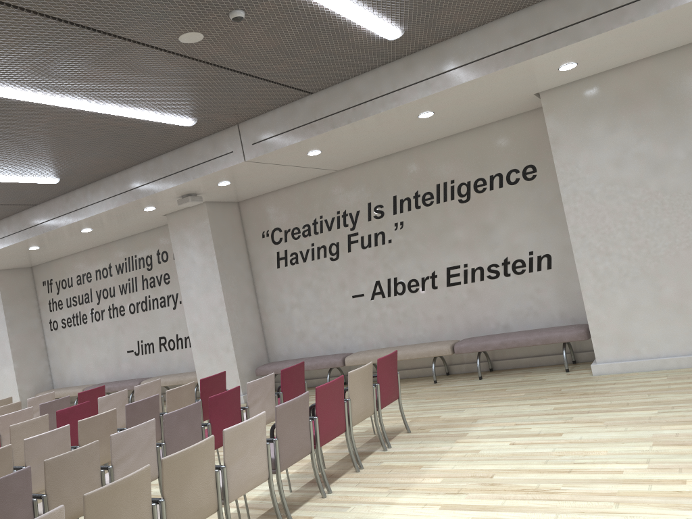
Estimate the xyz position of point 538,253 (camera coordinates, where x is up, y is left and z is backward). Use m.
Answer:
(0.10, -2.68, -8.35)

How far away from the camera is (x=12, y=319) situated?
1389 centimetres

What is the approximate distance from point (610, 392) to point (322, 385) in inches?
130

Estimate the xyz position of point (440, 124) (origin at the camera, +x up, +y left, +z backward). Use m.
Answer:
(1.80, -1.27, -7.99)

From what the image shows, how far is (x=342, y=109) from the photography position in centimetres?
705

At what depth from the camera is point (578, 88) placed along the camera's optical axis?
7.14m

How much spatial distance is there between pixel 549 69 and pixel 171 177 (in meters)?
5.21

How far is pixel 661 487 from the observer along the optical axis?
12.8 ft

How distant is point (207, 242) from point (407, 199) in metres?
3.58

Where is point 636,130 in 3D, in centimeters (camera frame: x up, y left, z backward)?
(148, -333, -685)

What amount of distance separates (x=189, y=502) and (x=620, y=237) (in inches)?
221

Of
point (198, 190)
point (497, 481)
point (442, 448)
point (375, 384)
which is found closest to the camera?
point (497, 481)

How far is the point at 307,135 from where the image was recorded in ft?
24.0

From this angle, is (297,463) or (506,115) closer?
(297,463)

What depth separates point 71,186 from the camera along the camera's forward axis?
9405mm

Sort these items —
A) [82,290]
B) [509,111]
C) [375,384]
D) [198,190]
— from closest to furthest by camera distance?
1. [375,384]
2. [509,111]
3. [198,190]
4. [82,290]

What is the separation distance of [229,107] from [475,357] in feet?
16.4

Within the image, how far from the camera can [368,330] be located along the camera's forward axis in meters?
9.84

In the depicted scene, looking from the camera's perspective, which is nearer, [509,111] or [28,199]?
[509,111]

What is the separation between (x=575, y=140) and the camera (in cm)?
720

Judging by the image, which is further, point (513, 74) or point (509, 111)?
point (509, 111)

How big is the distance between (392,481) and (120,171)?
254 inches

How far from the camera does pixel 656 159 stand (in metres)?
6.77
